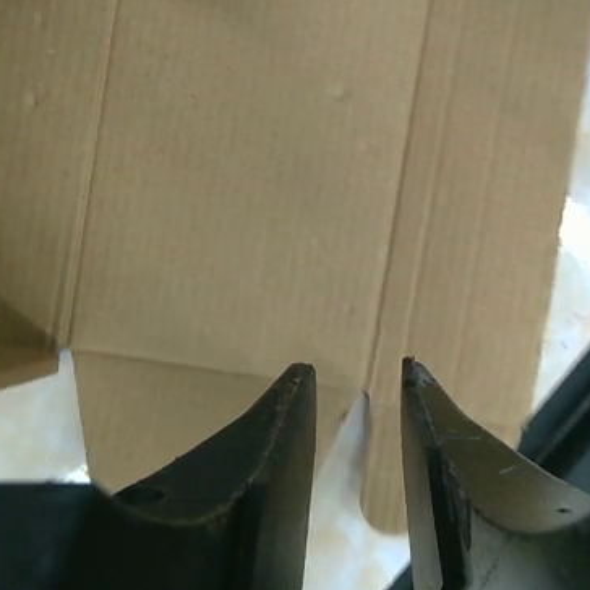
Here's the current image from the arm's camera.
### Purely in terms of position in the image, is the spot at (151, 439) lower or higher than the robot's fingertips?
The spot at (151, 439) is lower in the image.

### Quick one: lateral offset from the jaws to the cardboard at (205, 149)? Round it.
5 centimeters left to line up with the cardboard at (205, 149).

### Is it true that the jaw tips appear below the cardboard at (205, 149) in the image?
Yes.

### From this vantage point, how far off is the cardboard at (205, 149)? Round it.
19 centimeters from the camera.

